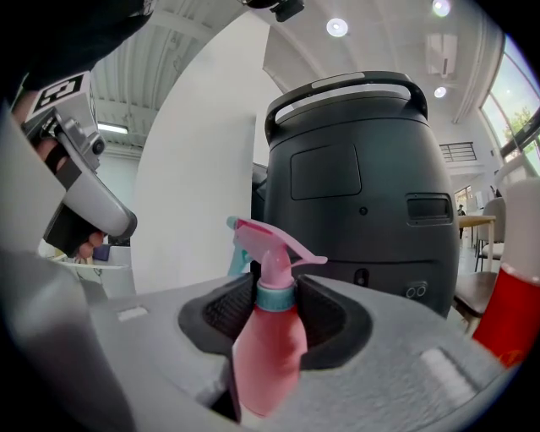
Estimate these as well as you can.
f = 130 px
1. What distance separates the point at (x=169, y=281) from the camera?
7 in.
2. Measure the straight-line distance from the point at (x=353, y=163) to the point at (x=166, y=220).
15 in.
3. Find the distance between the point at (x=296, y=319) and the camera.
4 in.
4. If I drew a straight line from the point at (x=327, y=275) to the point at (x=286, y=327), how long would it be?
7 in.
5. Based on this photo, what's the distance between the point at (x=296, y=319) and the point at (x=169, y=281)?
9 in.
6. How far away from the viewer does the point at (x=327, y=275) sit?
9 in.
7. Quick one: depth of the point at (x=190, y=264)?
8 in.
